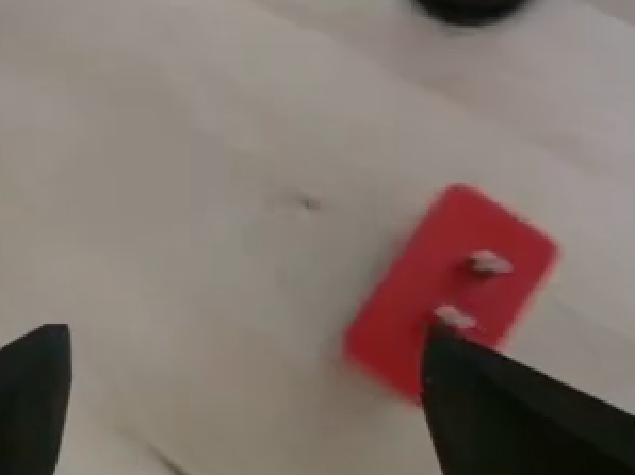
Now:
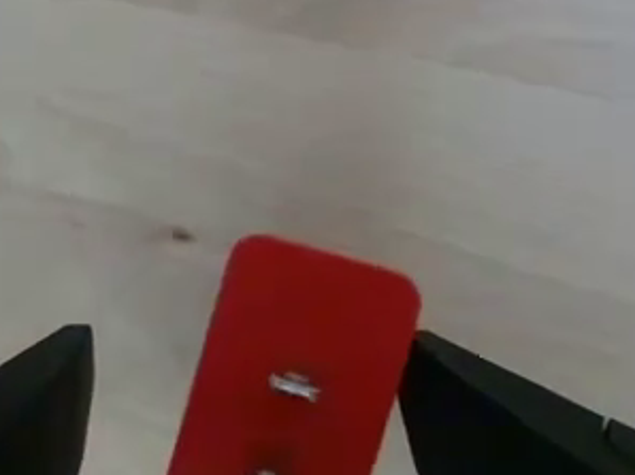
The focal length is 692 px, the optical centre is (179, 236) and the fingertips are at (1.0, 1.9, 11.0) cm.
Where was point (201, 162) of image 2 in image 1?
[337, 156]
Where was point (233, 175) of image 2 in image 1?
[358, 171]
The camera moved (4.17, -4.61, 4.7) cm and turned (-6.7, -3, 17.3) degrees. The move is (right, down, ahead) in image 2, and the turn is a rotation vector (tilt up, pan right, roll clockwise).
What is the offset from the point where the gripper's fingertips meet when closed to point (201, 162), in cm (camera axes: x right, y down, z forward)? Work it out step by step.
Match in image 1: (337, 156)
Lens distortion: small
Corrected for the turn = (337, 156) rotated by (6.7, 3, -17.3) degrees = (335, 21)
Shift in y = 21 - 162 = -141 px
Pixels from centre = 21 - 236 = -215 px
Depth = (focal length · move down - pixels from centre · move ahead) / shift = (692 · (-4.61) - (-215) · 4.7) / (-141) = (-3190.12 - (-1010.5)) / (-141) = -2179.62 / (-141) = 15.5 cm
Right of the camera = (x - centre x) · depth / focal length = (201 - 179) · 15.5 / 692 = 0.5 cm
Down from the camera = (y - centre y) · depth / focal length = (162 - 236) · 15.5 / 692 = -1.7 cm
Offset = (right, down, depth) - fingertips = (0.5, -1.7, 15.5) - (1.0, 1.9, 11.0) = (-0.5, -3.6, 4.5) cm
Would closing now pinch that exact spot? no
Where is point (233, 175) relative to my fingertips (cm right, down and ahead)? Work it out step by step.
Match in image 1: (358, 171)
Lens distortion: small
Corrected for the turn = (358, 171) rotated by (6.7, 3, -17.3) degrees = (360, 30)
Shift in y = 30 - 175 = -145 px
Pixels from centre = 30 - 236 = -206 px
Depth = (focal length · move down - pixels from centre · move ahead) / shift = (692 · (-4.61) - (-206) · 4.7) / (-145) = (-3190.12 - (-968.2)) / (-145) = -2221.92 / (-145) = 15.3 cm
Right of the camera = (x - centre x) · depth / focal length = (233 - 179) · 15.3 / 692 = 1.2 cm
Down from the camera = (y - centre y) · depth / focal length = (175 - 236) · 15.3 / 692 = -1.3 cm
Offset = (right, down, depth) - fingertips = (1.2, -1.3, 15.3) - (1.0, 1.9, 11.0) = (0.2, -3.2, 4.3) cm
Would closing now pinch that exact spot? no
